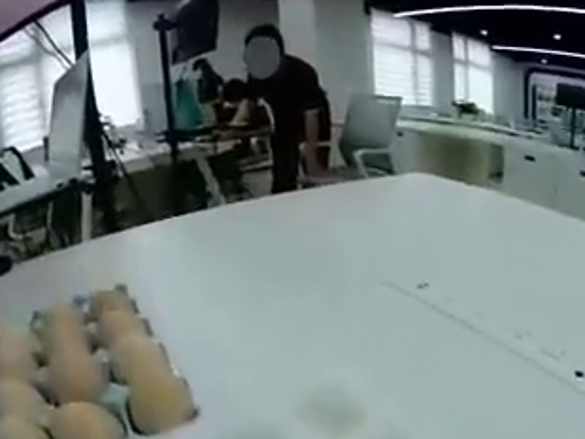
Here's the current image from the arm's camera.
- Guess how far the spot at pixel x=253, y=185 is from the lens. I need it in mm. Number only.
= 2927
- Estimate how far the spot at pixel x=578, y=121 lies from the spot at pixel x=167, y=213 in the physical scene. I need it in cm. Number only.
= 533.6
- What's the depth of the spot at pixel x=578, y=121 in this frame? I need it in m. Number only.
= 4.396
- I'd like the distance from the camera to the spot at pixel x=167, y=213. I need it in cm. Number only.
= 222.4
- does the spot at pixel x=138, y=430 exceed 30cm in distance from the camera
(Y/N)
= N
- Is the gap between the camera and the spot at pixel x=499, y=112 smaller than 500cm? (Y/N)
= N
